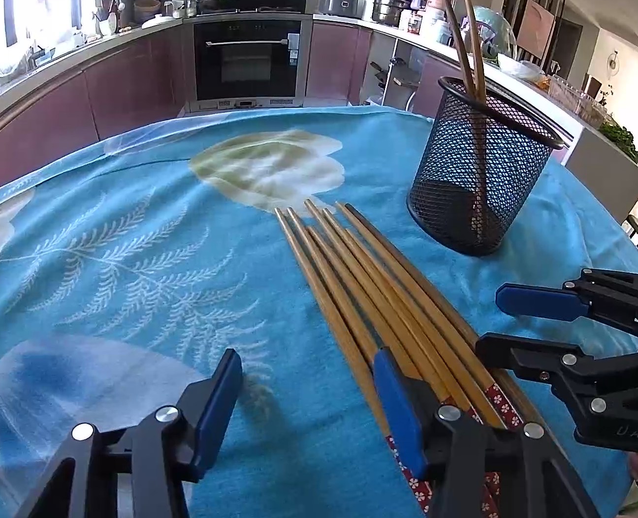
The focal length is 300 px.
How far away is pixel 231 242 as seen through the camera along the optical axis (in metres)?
0.17

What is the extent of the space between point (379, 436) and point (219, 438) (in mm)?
68

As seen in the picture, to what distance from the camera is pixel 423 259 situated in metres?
0.18

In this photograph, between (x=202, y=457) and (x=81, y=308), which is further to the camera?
(x=81, y=308)

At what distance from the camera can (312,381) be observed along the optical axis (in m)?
0.12

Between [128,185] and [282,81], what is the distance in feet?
7.33

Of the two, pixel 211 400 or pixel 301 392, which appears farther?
pixel 301 392

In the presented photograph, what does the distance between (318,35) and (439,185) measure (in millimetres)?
2215

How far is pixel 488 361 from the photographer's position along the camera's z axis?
0.13m

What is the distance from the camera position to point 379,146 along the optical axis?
27.7cm

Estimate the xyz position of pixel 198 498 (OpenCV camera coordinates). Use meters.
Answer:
(-0.045, 0.091, 0.082)

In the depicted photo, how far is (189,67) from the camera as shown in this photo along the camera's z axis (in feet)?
5.70

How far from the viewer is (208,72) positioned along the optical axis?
1.84m

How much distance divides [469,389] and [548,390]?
0.07 metres

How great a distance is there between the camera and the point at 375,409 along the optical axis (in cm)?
11.8

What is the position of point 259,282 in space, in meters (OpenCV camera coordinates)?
(-0.031, 0.012, 0.156)

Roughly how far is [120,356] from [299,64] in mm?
2336

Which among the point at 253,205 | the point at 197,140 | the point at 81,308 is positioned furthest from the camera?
the point at 197,140

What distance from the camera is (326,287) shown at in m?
0.16

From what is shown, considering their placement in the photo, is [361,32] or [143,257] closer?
[143,257]

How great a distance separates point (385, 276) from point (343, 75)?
236.4 centimetres

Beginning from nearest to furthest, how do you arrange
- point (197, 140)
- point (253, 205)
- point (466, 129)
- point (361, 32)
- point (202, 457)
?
1. point (202, 457)
2. point (466, 129)
3. point (253, 205)
4. point (197, 140)
5. point (361, 32)

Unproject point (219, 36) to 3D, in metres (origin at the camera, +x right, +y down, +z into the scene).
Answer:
(-0.671, -1.598, 1.633)
